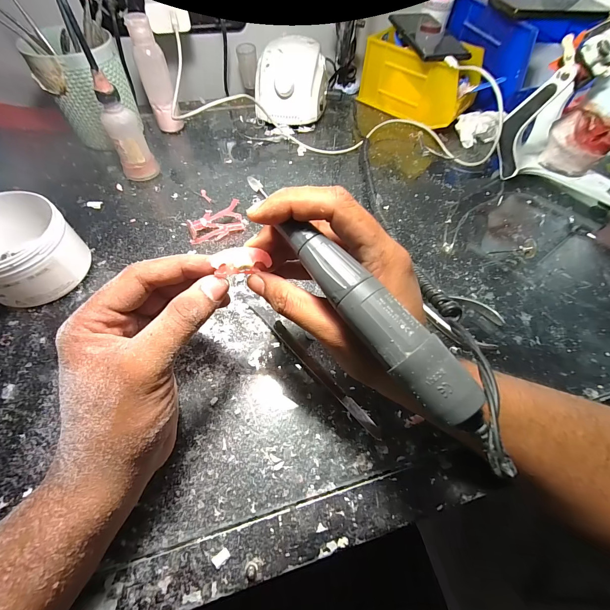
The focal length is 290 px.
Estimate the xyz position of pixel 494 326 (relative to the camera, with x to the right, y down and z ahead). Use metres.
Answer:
(0.189, 0.021, 0.288)

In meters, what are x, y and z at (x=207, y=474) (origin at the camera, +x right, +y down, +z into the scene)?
(-0.071, 0.123, 0.210)

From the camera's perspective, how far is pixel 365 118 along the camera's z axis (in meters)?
0.49

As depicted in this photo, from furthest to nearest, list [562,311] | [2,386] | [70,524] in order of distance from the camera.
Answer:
[562,311]
[2,386]
[70,524]

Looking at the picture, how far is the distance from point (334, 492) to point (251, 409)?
3.42 inches

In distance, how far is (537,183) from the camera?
43.1 centimetres

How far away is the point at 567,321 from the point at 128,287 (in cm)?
39.3

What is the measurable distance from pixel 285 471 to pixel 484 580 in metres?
0.95

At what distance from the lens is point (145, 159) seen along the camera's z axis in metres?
0.36

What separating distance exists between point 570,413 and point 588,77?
35.8 centimetres

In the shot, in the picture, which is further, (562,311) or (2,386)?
(562,311)

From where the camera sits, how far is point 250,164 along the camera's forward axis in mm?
409

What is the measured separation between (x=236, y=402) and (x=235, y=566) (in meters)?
0.10

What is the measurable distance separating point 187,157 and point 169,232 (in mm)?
150

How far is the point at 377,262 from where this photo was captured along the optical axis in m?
0.15

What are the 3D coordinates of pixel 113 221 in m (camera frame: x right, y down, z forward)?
(-0.224, -0.098, 0.337)

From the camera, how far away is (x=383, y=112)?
0.50 metres

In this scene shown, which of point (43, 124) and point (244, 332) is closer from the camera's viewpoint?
point (244, 332)

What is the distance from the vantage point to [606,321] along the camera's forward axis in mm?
297

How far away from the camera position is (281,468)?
8.41 inches

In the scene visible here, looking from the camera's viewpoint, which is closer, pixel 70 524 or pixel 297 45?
pixel 70 524

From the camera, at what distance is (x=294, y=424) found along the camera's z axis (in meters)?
0.23

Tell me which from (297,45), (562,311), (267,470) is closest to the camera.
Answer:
(267,470)
